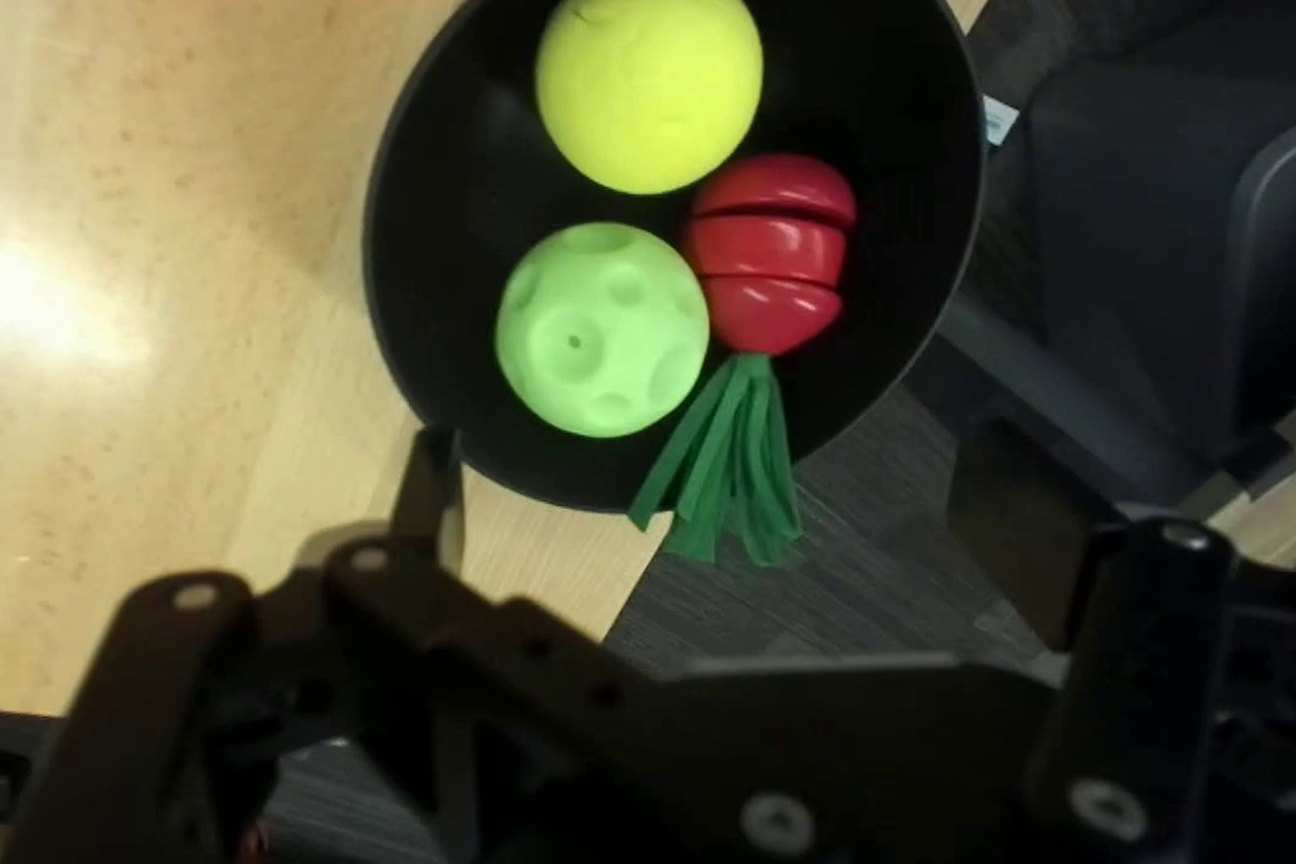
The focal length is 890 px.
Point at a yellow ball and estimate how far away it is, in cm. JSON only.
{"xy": [651, 90], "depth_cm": 21.7}
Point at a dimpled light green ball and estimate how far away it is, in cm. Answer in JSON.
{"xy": [604, 332], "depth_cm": 24.2}
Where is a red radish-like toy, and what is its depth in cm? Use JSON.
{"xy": [767, 251], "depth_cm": 25.8}
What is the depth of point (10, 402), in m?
0.280
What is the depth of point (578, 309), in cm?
24.2
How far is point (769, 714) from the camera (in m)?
0.083
